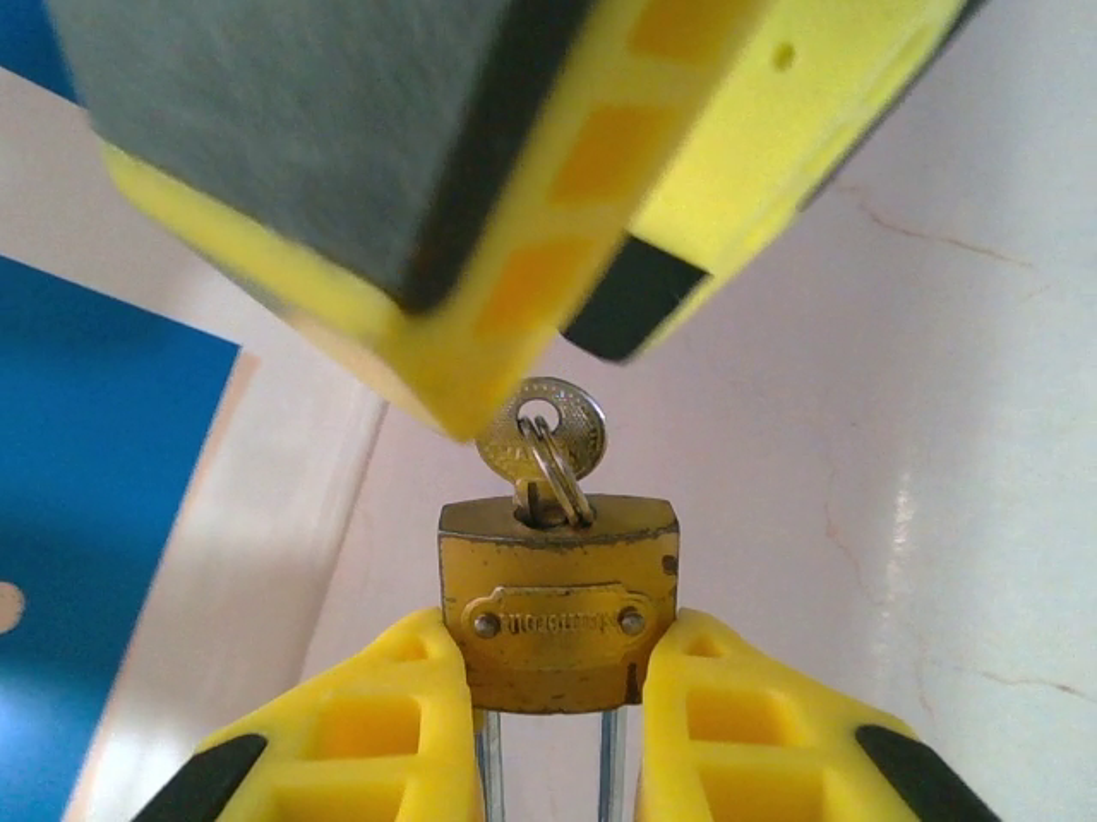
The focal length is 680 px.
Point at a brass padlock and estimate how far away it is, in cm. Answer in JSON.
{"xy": [557, 612], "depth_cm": 7.9}
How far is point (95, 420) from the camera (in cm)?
48.6
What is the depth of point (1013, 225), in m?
0.214
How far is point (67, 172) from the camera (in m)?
0.484
